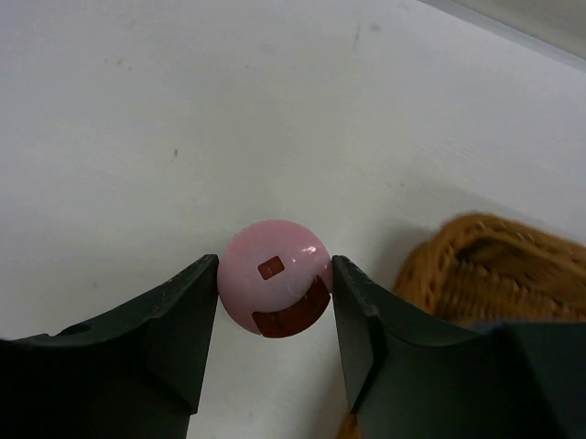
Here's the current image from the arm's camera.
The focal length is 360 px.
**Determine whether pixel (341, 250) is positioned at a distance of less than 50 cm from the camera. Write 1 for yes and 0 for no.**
1

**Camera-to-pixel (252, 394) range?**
24.3 cm

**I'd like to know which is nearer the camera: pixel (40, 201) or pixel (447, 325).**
pixel (447, 325)

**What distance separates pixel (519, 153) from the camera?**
29.6 cm

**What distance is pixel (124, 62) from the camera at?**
29.0 cm

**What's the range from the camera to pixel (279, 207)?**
27.2 cm

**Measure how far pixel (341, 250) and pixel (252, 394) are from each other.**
11.9 cm

